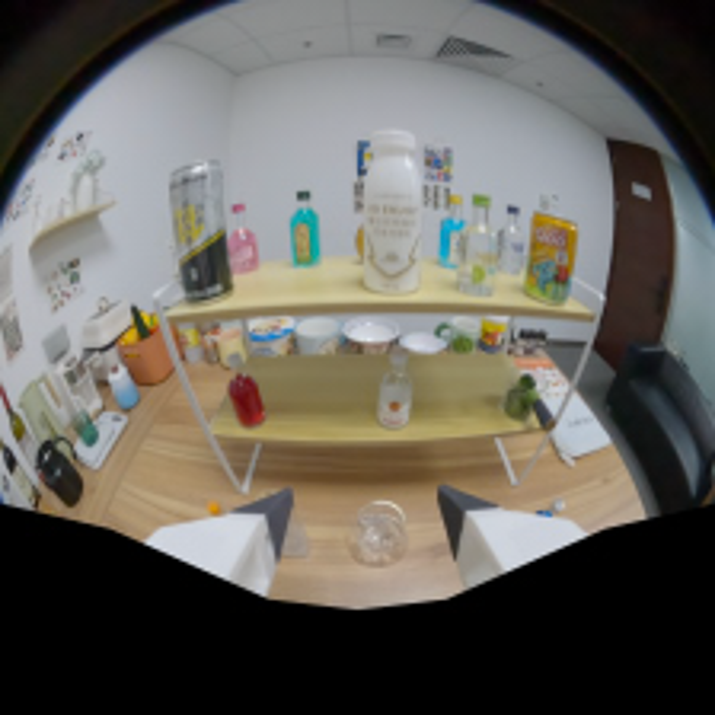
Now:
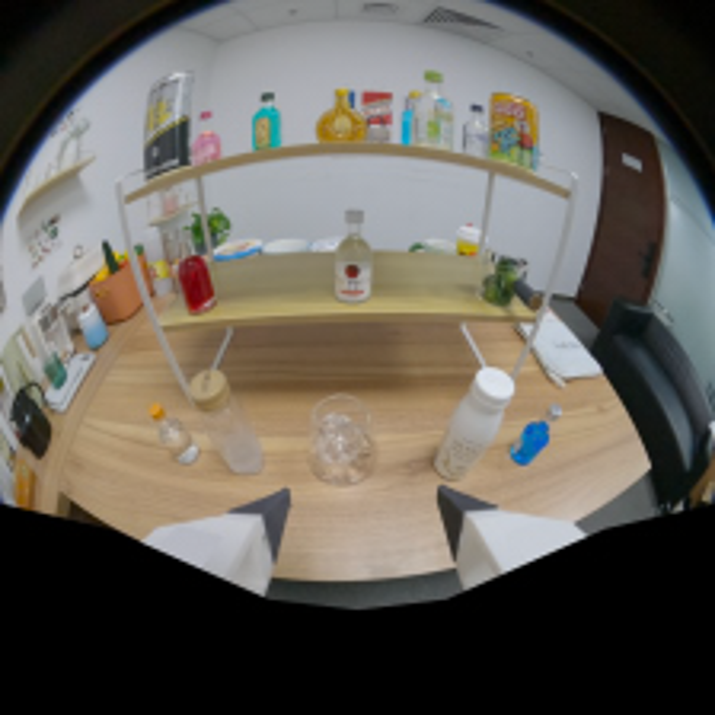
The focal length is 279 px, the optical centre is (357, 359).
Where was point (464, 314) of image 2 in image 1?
[489, 434]
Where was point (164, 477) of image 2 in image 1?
hidden
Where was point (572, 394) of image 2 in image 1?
[581, 470]
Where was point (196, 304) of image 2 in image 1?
[247, 421]
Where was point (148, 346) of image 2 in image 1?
[185, 420]
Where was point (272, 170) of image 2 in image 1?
hidden
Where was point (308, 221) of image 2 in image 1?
hidden
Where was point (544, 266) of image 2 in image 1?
hidden
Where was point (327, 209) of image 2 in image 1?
hidden
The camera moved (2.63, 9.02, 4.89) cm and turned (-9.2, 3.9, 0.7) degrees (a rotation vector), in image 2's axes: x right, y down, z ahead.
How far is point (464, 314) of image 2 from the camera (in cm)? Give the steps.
In image 1: (489, 434)
Lens distortion: too large to triangulate
Estimated depth ~ 29.2 cm
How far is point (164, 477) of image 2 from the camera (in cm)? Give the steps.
In image 1: hidden, so can't triangulate
Estimated depth ~ 28.5 cm
